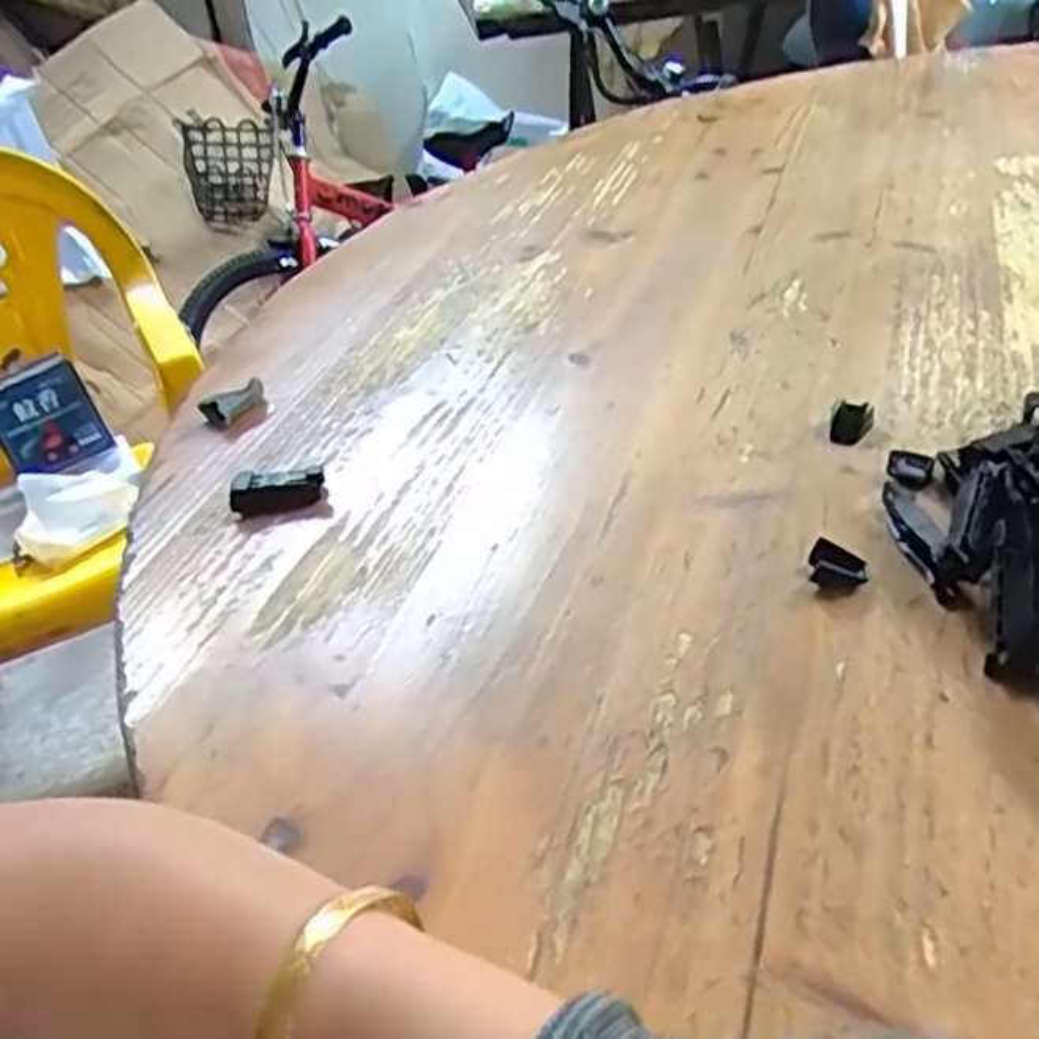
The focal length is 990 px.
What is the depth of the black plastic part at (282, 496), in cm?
48.5
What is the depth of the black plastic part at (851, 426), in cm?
47.2
